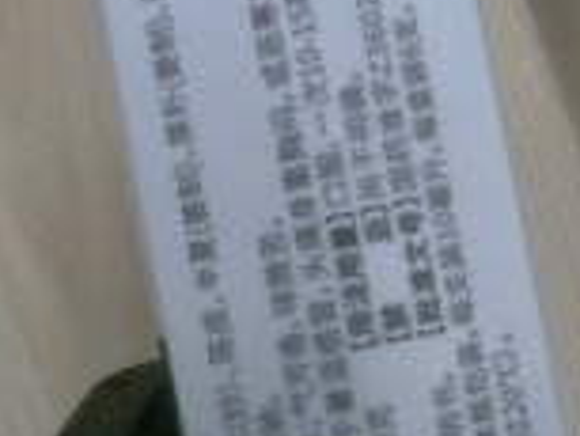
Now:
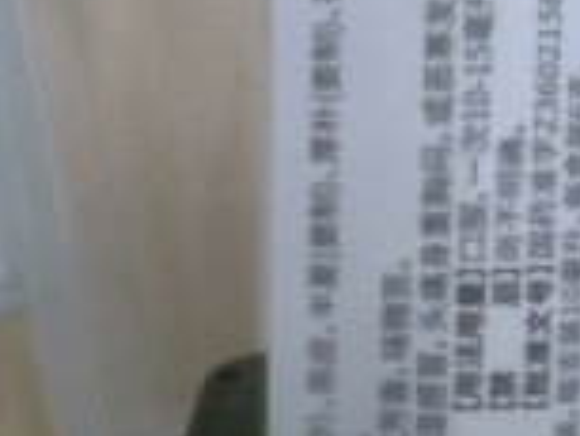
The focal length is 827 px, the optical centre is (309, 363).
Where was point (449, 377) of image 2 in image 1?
moved
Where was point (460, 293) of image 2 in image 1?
moved
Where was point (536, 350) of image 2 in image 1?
moved
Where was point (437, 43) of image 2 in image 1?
moved
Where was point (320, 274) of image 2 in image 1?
moved
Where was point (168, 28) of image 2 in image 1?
out of view
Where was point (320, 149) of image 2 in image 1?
moved
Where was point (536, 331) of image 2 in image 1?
moved
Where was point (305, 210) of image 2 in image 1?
moved
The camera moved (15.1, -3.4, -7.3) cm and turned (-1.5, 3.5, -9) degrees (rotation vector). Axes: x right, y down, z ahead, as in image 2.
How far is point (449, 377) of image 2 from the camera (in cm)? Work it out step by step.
Match in image 1: it moved, so can't triangulate
Depth by eye ~ 6.7 cm
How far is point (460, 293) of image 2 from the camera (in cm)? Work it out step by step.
Match in image 1: it moved, so can't triangulate
Depth by eye ~ 6.6 cm
